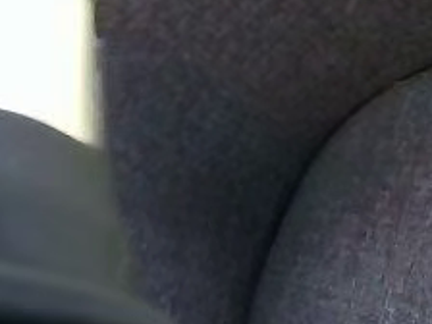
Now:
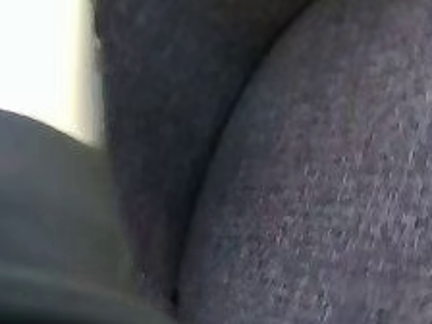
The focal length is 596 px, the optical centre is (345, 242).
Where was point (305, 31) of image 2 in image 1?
[359, 134]
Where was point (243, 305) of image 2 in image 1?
out of view
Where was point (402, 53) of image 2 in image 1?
out of view
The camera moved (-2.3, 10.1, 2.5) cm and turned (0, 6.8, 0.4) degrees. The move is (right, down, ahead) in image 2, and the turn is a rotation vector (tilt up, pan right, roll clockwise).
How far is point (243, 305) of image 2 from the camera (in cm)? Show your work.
Same point in image 1: out of view, so can't triangulate
Depth ≈ 52.8 cm
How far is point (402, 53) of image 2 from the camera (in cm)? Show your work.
Same point in image 1: out of view, so can't triangulate
Depth ≈ 48.6 cm
